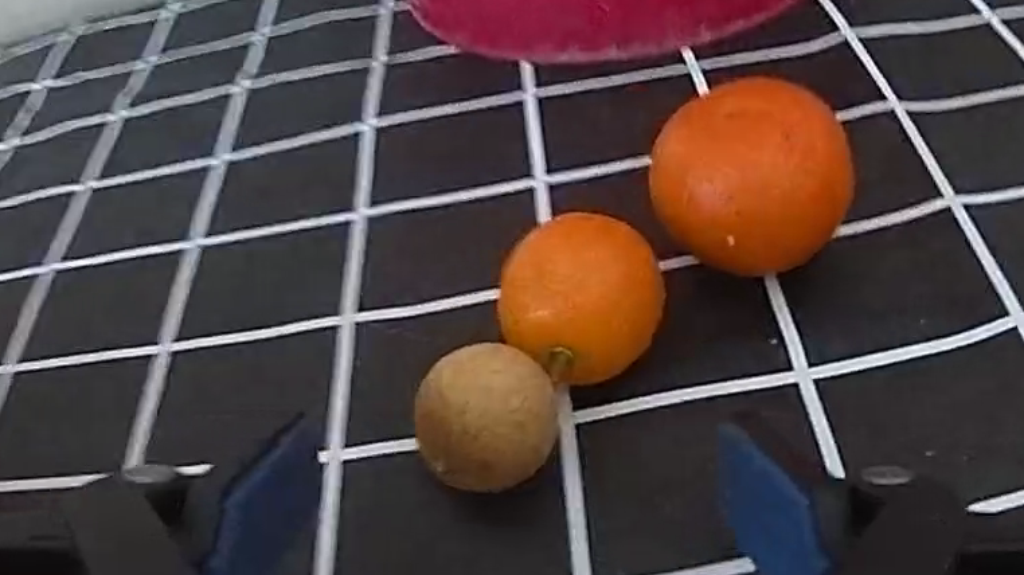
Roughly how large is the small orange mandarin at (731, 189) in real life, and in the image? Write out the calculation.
Real size ≈ 4.0 cm
Edge pixels: (663, 224), (845, 133)
Size in the image = √((845 - 663)² + (224 - 133)²) = 203 px
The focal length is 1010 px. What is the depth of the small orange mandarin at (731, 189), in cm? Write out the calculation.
Depth = focal length × real size / size in the image = 1010 × 4.0 / 203 = 19.9 cm
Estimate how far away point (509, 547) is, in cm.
16.4
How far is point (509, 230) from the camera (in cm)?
23.3
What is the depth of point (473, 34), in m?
0.298
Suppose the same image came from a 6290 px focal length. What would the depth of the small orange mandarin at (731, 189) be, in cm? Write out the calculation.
Depth = focal length × real size / size in the image = 6290 × 4.0 / 203 = 123.9 cm
